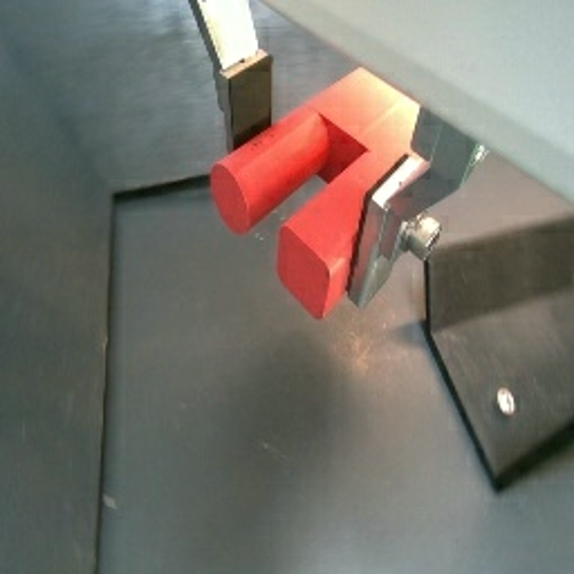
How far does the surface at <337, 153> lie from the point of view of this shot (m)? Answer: 0.170
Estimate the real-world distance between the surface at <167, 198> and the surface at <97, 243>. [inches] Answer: 2.6
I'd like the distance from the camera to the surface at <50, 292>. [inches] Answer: 7.9
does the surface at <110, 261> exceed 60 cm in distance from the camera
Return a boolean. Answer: false
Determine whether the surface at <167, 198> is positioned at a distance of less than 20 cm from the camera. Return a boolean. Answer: false
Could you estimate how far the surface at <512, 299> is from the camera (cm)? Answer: 24.0
